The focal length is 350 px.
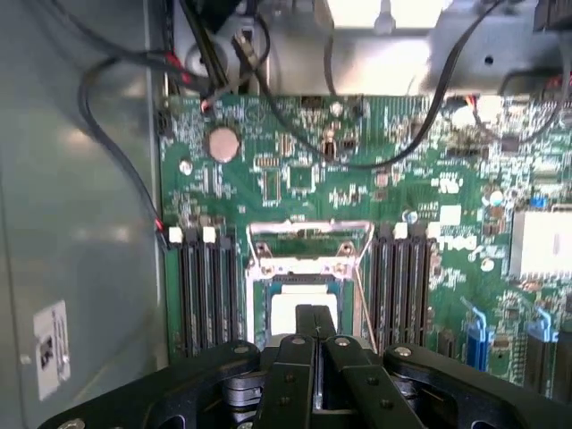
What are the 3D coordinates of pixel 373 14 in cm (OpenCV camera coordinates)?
(3.4, -7.8, 13.4)

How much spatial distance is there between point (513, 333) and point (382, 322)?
0.303 ft

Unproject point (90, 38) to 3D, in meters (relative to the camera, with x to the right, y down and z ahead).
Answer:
(-0.068, -0.063, 0.121)

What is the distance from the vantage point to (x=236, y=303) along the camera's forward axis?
0.232m

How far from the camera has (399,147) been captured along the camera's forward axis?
0.221 metres

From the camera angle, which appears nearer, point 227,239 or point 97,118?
point 97,118

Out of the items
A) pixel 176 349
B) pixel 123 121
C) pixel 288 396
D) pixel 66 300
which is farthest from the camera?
pixel 176 349

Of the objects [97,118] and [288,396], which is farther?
[97,118]

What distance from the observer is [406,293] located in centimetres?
23.0

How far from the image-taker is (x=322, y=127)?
8.65 inches

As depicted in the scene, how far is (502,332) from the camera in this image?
237mm

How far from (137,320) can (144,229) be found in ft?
0.170

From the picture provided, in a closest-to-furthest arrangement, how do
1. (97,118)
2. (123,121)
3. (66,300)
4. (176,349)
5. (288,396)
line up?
1. (288,396)
2. (66,300)
3. (97,118)
4. (123,121)
5. (176,349)

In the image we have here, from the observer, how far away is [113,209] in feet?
0.559

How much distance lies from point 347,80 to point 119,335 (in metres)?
0.201

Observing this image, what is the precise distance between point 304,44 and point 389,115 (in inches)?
2.85

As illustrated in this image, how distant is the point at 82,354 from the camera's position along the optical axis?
0.142 m

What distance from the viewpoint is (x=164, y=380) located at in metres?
0.088

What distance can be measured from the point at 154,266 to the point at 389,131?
17.0 centimetres

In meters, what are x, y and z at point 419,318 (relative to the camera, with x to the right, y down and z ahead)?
(0.089, 0.066, 0.231)

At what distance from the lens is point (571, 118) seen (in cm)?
21.9

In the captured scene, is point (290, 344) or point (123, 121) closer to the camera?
point (290, 344)

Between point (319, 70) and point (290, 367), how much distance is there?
0.638 feet
